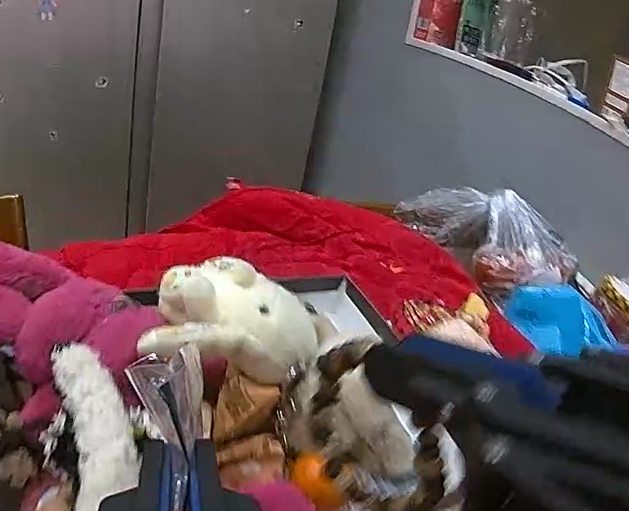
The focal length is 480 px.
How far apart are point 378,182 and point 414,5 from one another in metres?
0.46

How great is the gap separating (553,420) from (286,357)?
189 millimetres

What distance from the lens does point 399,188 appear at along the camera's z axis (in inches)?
45.98

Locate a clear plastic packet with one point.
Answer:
(171,388)

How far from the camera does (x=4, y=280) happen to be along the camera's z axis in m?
0.26

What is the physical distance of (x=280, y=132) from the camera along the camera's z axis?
1.31m

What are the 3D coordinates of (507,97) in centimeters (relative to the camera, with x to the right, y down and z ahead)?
(39.3, -31.1, 86.2)

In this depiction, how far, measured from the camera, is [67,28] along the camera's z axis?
90.8 centimetres

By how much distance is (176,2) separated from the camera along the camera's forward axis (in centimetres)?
99.9

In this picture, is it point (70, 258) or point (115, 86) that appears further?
point (115, 86)

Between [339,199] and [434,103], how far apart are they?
1.439 feet

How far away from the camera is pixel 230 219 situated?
0.51m

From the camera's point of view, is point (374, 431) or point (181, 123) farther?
point (181, 123)

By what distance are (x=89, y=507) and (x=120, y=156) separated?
3.648 ft

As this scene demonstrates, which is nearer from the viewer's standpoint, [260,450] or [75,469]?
[75,469]

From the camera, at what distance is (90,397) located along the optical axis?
201 mm

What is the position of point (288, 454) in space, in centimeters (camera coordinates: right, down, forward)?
(-1.1, 10.8, 25.0)

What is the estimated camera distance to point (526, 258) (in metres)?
0.58
